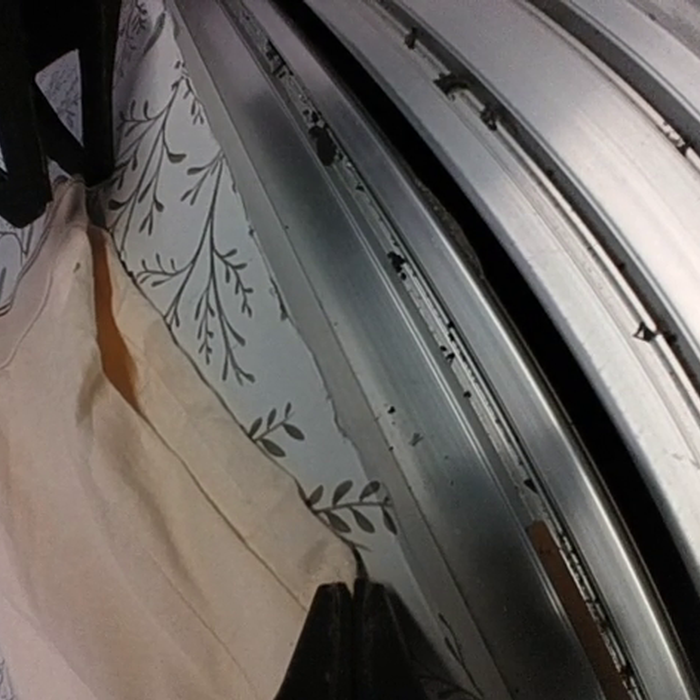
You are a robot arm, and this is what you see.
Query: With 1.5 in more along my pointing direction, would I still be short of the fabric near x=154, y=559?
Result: no
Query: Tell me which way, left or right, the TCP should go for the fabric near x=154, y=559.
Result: Left, judging by the image.
